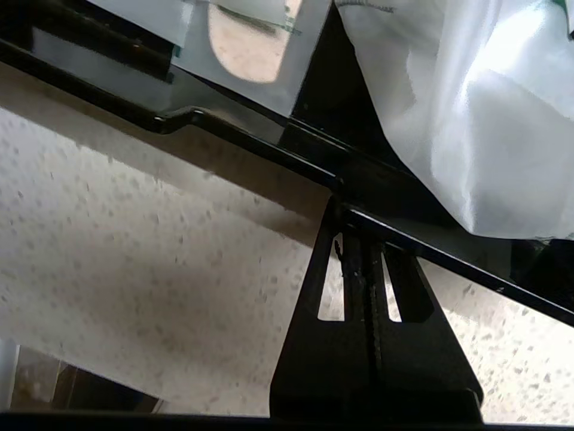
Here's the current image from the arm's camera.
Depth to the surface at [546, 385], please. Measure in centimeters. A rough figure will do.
18 centimeters
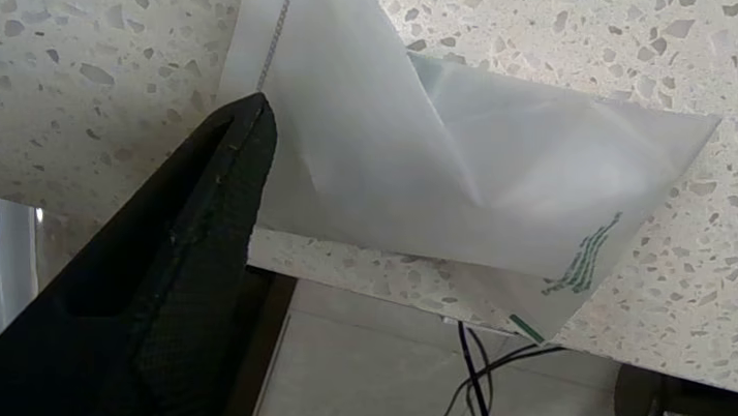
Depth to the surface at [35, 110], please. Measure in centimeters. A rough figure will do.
16 centimeters
